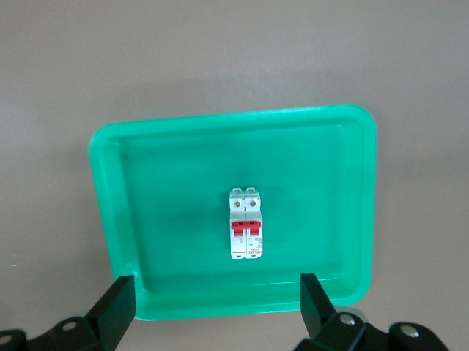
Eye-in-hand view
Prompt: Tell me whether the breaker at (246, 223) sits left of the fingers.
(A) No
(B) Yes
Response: (A) No

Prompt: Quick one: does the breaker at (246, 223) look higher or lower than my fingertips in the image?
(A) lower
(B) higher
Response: (B) higher

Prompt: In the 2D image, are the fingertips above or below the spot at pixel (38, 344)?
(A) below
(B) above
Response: (B) above

